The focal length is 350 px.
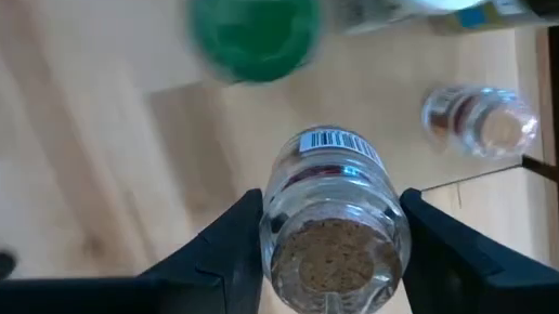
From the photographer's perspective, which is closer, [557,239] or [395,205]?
[395,205]

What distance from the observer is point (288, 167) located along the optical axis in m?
0.10

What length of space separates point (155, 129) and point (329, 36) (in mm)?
149

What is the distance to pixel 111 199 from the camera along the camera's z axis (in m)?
0.28

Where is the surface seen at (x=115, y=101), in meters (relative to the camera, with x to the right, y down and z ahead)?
(-0.122, -0.042, 0.266)

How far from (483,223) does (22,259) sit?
391 mm

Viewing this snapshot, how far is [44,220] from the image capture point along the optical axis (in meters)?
0.29

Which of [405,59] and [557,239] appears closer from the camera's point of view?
[405,59]

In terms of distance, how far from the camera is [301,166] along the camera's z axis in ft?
0.32

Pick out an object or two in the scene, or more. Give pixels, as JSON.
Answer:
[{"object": "clear jar", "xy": [335, 224]}]

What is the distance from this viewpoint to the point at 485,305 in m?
0.06

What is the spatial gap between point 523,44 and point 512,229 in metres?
0.16

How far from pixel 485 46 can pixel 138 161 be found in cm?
26.4

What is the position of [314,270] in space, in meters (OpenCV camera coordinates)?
(0.008, 0.026, 0.081)

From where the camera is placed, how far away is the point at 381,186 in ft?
0.30

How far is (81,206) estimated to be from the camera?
0.29m

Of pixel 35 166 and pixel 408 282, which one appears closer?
pixel 408 282

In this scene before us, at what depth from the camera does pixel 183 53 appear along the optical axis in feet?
0.85
